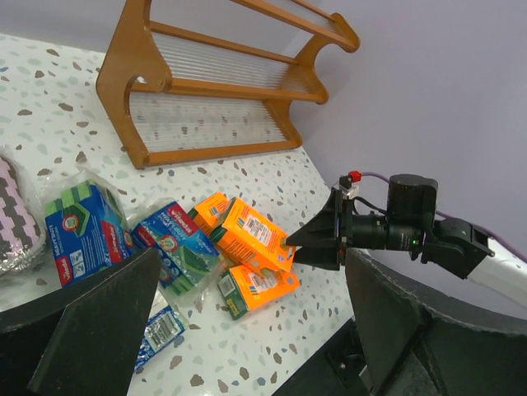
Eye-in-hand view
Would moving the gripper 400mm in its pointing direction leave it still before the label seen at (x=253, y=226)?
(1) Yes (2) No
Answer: 2
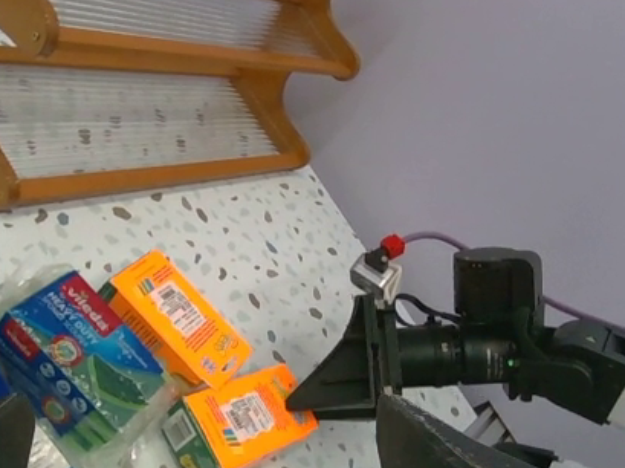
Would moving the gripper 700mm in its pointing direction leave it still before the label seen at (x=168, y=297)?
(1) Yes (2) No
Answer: 2
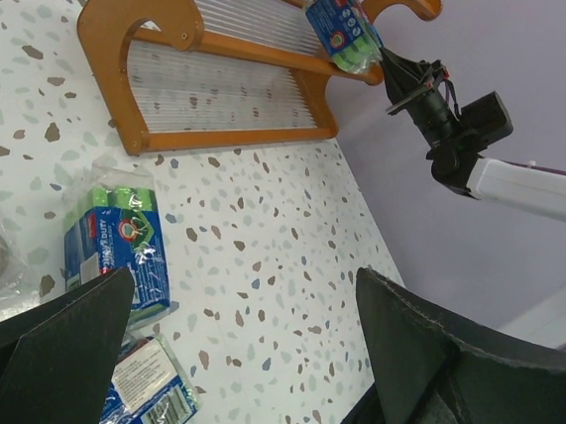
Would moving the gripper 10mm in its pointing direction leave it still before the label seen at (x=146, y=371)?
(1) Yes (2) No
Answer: 1
